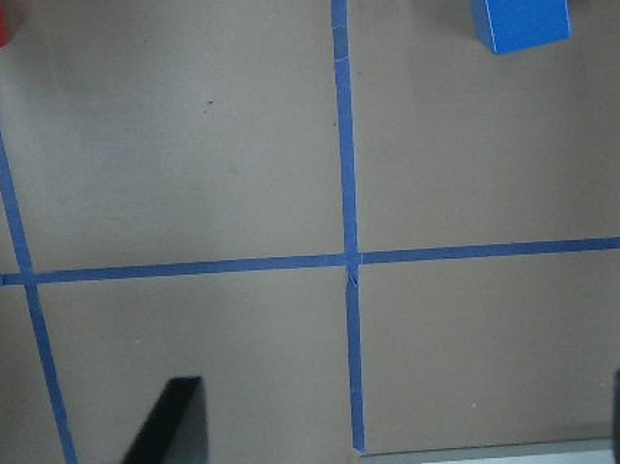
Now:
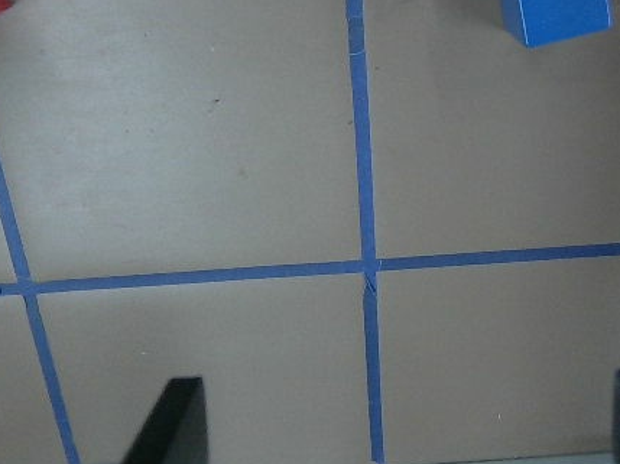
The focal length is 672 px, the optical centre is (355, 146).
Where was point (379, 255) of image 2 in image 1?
[360, 249]
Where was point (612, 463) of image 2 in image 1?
[580, 450]
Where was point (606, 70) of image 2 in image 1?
[570, 77]
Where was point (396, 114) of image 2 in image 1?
[377, 117]
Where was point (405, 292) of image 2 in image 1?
[385, 285]
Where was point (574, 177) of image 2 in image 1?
[542, 176]
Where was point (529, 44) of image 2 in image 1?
[498, 52]
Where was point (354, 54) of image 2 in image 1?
[339, 60]
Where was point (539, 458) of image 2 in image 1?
[512, 446]
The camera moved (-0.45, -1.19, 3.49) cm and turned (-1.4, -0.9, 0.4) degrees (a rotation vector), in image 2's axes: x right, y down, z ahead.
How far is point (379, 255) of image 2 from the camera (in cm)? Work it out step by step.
Match in image 1: (360, 249)
Lens distortion: small
Without the rotation = (360, 249) rotated by (1.4, 0.9, -0.4) degrees = (371, 232)
Shift in y = 232 - 255 = -23 px
Pixels from centre = 232 - 146 = 86 px
Depth = (focal length · move down - pixels from centre · move ahead) / shift = (672 · (-1.19) - 86 · 3.49) / (-23) = (-799.68 - 300.14) / (-23) = -1099.82 / (-23) = 47.8 cm
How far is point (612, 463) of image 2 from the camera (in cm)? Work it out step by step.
Match in image 1: (580, 450)
Lens distortion: small
Without the rotation = (580, 450) rotated by (1.4, 0.9, -0.4) degrees = (591, 430)
Shift in y = 430 - 463 = -33 px
Pixels from centre = 430 - 146 = 284 px
Depth = (focal length · move down - pixels from centre · move ahead) / shift = (672 · (-1.19) - 284 · 3.49) / (-33) = (-799.68 - 991.16) / (-33) = -1790.84 / (-33) = 54.3 cm
